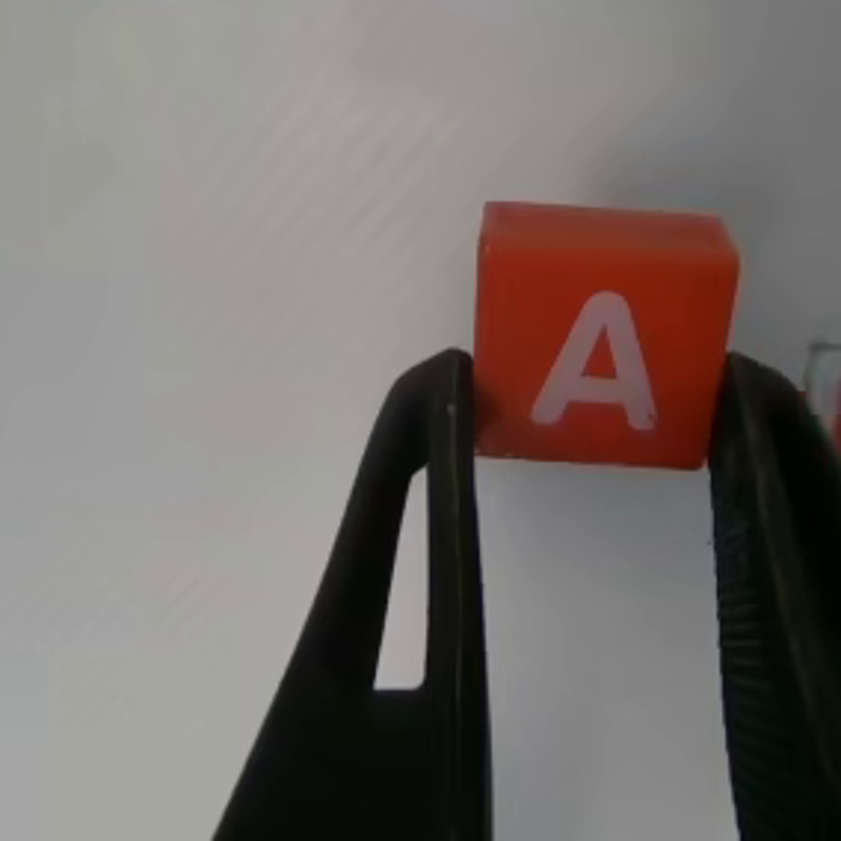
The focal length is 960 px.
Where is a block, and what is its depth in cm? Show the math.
Pixel: (602, 279)
Opposite edges: (479, 328), (724, 344)
Size in pixels = √((724 − 479)² + (344 − 328)²) = 246 px
Real size ≈ 2.9 cm
Depth = focal length × real size ÷ size in pixels = 960 × 2.9 ÷ 246 = 11.3 cm
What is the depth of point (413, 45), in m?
0.173
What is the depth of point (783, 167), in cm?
18.1
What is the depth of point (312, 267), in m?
0.193
